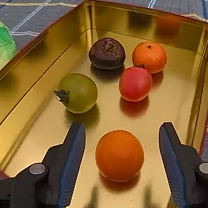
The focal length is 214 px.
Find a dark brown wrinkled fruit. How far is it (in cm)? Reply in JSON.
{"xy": [107, 53], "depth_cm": 23.4}
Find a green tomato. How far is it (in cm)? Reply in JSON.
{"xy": [78, 93], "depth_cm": 18.2}
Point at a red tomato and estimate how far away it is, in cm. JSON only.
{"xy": [135, 83], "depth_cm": 19.8}
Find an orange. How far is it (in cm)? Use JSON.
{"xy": [120, 155], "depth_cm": 13.8}
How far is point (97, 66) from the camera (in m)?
0.24
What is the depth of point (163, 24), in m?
0.27
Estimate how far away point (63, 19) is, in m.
0.24
